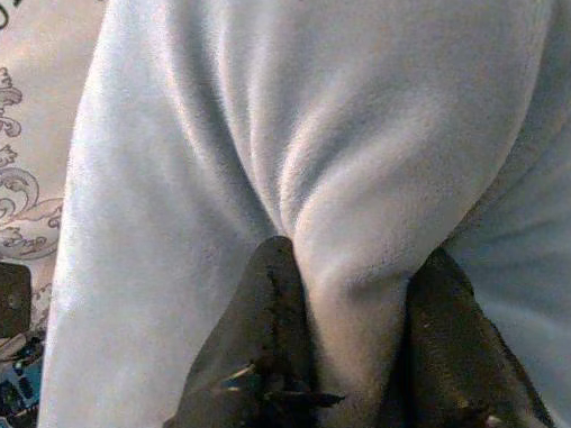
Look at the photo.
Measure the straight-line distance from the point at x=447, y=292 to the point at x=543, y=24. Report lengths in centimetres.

4.2 cm

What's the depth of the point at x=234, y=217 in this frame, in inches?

3.9 in

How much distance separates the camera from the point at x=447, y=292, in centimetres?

6.6 cm

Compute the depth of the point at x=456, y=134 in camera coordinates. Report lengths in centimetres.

6.8 cm

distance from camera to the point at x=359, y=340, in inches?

2.6 in

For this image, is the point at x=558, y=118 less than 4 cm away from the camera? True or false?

False

